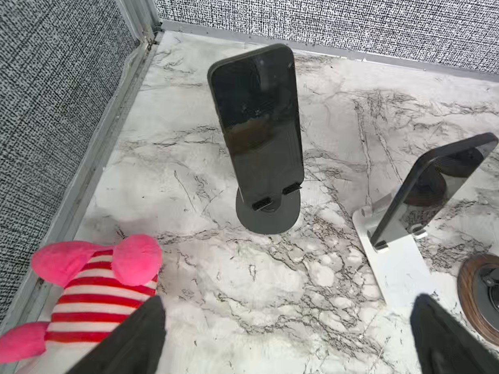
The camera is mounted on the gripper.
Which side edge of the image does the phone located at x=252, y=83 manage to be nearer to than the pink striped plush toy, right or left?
Right.

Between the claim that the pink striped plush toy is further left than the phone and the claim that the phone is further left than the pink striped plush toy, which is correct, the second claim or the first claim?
The first claim.

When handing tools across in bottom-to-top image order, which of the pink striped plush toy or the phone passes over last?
The phone.

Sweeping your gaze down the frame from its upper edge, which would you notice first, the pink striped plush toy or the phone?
The phone.

